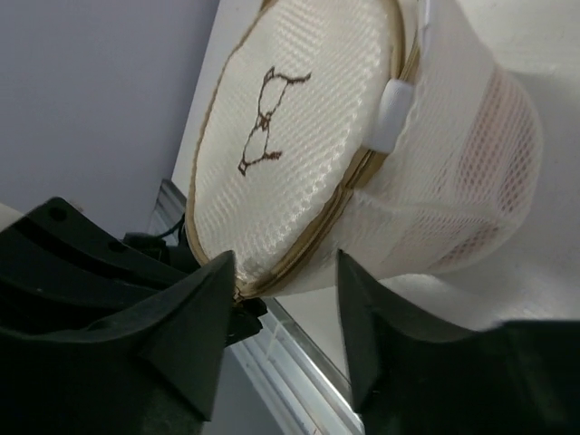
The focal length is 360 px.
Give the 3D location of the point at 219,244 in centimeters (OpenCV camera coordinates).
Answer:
(-4.0, 1.5, 18.3)

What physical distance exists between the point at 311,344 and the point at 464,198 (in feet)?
0.794

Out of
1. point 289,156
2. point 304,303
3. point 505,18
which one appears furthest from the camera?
point 304,303

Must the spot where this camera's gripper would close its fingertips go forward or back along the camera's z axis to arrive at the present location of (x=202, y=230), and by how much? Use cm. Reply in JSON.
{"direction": "forward", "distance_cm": 5.4}

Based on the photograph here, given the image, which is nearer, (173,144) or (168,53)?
(168,53)

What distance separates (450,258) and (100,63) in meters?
0.671

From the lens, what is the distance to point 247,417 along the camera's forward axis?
42.9 centimetres

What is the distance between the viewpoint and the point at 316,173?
0.435ft

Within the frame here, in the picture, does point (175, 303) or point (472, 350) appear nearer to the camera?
point (472, 350)

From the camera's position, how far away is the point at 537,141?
0.217 metres

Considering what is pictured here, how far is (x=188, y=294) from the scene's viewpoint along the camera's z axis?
0.317ft

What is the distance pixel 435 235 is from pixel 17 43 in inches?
27.53

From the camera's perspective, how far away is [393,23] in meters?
0.119

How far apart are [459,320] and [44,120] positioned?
708mm

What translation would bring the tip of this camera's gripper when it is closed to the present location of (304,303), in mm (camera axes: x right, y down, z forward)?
(13, 73, 223)

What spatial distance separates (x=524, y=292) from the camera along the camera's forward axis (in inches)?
8.62

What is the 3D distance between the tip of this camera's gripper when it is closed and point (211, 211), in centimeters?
6.9

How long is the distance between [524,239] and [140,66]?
2.257ft

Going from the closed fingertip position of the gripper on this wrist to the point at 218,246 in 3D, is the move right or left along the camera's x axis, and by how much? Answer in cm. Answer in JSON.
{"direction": "left", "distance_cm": 3.5}

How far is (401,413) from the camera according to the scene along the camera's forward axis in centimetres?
6.3

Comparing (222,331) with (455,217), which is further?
(455,217)

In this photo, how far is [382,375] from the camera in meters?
0.066

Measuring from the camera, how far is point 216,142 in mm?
214

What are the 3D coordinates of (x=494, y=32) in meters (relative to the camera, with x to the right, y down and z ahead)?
(0.142, -0.132, 0.254)

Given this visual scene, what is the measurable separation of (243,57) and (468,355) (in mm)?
206

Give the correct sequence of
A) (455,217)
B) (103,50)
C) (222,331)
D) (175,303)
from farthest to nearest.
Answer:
(103,50), (455,217), (222,331), (175,303)

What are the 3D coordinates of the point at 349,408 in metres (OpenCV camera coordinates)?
(0.046, 0.168, 0.309)
